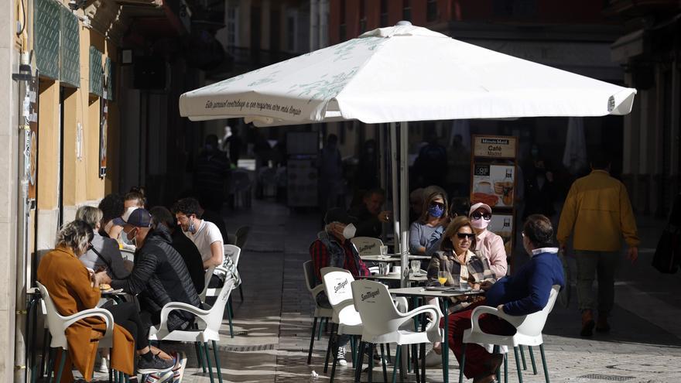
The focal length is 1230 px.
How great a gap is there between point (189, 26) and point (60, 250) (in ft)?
66.5

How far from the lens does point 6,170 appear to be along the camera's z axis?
8359mm

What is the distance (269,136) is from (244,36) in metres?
7.82

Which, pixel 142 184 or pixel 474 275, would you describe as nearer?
pixel 474 275

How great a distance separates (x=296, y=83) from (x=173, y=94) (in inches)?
797

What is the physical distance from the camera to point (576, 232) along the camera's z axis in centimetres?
1191

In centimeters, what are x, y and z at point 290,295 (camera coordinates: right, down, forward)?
(-59, 124, 1456)

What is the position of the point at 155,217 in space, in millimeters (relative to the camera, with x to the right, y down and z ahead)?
(-1444, 200, 9602)

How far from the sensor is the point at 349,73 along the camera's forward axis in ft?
26.6

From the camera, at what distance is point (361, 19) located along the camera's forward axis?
45500 millimetres

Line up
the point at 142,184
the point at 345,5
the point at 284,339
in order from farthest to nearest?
the point at 345,5 → the point at 142,184 → the point at 284,339

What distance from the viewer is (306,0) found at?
237 ft

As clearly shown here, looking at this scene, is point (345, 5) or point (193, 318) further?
point (345, 5)

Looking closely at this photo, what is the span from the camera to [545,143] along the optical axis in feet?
123

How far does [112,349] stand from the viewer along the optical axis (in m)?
8.21

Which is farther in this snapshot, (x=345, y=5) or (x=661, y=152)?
(x=345, y=5)

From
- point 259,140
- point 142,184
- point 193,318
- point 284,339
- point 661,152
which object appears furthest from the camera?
point 259,140

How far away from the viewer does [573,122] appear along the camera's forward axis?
105 feet

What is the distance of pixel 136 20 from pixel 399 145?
978 centimetres

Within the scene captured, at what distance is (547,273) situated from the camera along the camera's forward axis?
830 centimetres

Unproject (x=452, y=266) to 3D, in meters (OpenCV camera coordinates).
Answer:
(0.85, 0.57, 9.36)

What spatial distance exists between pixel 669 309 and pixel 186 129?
20.7 metres

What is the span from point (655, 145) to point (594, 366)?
822 inches
